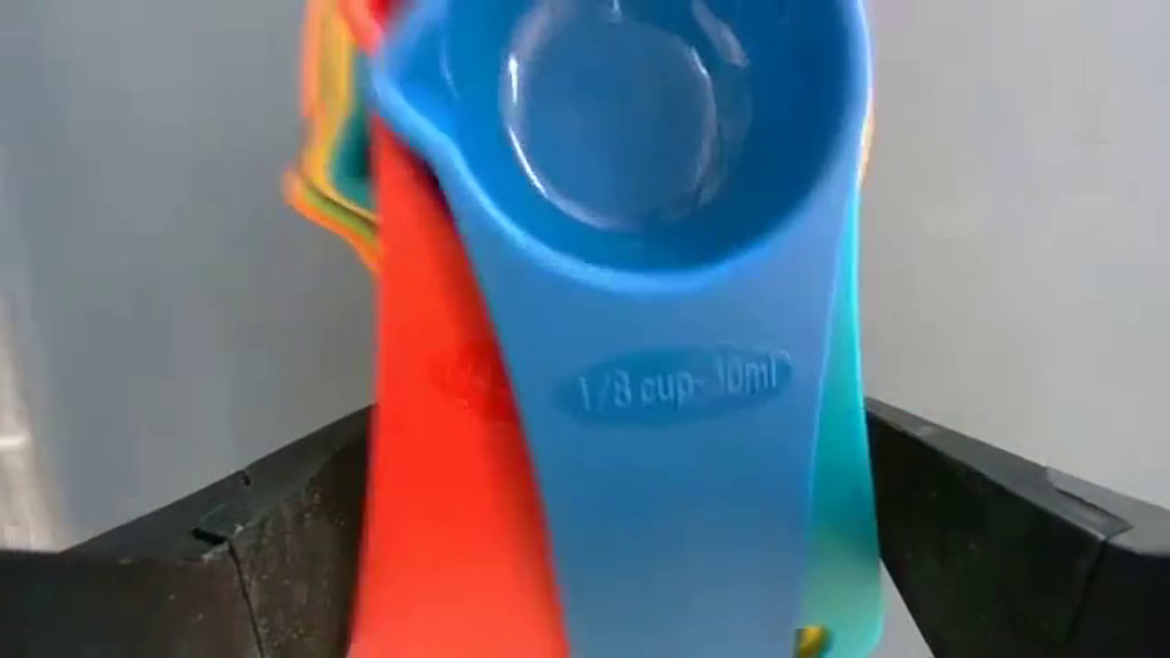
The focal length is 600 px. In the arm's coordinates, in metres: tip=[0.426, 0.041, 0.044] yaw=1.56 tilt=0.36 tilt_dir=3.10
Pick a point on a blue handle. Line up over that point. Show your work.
Blue handle: pixel (677, 395)
Going straight down, the gripper lands at: (640, 432)
Gap right in the image ≈ 0.001 m
Gap up in the image ≈ 0.010 m
Image right, in the arm's axes = (cos(yaw), sin(yaw)) = (cos(1.56), sin(1.56)) = (0.011, 1.000)
Image up, in the arm's axes = (-sin(yaw), cos(yaw)) = (-1.000, 0.011)
Move = gap right * image right + gap up * image up = 0.001 * (0.011, 1.000) + 0.010 * (-1.000, 0.011) = (-0.010, 0.001) m
New position = tip + move = (0.426, 0.041) + (-0.010, 0.001) = (0.416, 0.042) m
Distance to move = sqrt((-0.010)^2 + 0.001^2) = 0.010 m
Already lined up (within 0.02 m)? 0.010 < 0.02, so yes
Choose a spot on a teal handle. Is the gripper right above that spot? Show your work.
Teal handle: pixel (850, 547)
Going straight down, the gripper lands at: (640, 432)
Gap right in the image ≈ 0.030 m
Gap up in the image ≈ -0.015 m
Image right, in the arm's axes = (cos(yaw), sin(yaw)) = (cos(1.56), sin(1.56)) = (0.011, 1.000)
Image up, in the arm's axes = (-sin(yaw), cos(yaw)) = (-1.000, 0.011)
Move = gap right * image right + gap up * image up = 0.030 * (0.011, 1.000) + (-0.015) * (-1.000, 0.011) = (0.015, 0.030) m
New position = tip + move = (0.426, 0.041) + (0.015, 0.030) = (0.441, 0.071) m
Distance to move = sqrt(0.015^2 + 0.030^2) = 0.034 m
Lined up (within 0.02 m)? 0.034 >= 0.02, so no
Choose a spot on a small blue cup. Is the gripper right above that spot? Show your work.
Small blue cup: pixel (613, 101)
Going straight down, the gripper lands at: (640, 432)
Gap right in the image ≈ -0.008 m
Gap up in the image ≈ 0.050 m
Image right, in the arm's axes = (cos(yaw), sin(yaw)) = (cos(1.56), sin(1.56)) = (0.011, 1.000)
Image up, in the arm's axes = (-sin(yaw), cos(yaw)) = (-1.000, 0.011)
Move = gap right * image right + gap up * image up = -0.008 * (0.011, 1.000) + 0.050 * (-1.000, 0.011) = (-0.050, -0.007) m
New position = tip + move = (0.426, 0.041) + (-0.050, -0.007) = (0.376, 0.034) m
Distance to move = sqrt((-0.050)^2 + (-0.007)^2) = 0.050 m
Lined up (within 0.02 m)? 0.050 >= 0.02, so no
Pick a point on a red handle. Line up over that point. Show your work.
Red handle: pixel (421, 530)
Going straight down, the gripper lands at: (640, 432)
Gap right in the image ≈ -0.033 m
Gap up in the image ≈ -0.009 m
Image right, in the arm's axes = (cos(yaw), sin(yaw)) = (cos(1.56), sin(1.56)) = (0.011, 1.000)
Image up, in the arm's axes = (-sin(yaw), cos(yaw)) = (-1.000, 0.011)
Move = gap right * image right + gap up * image up = -0.033 * (0.011, 1.000) + (-0.009) * (-1.000, 0.011) = (0.009, -0.033) m
New position = tip + move = (0.426, 0.041) + (0.009, -0.033) = (0.435, 0.008) m
Distance to move = sqrt(0.009^2 + (-0.033)^2) = 0.034 m
Already lined up (within 0.02 m)? 0.034 >= 0.02, so no
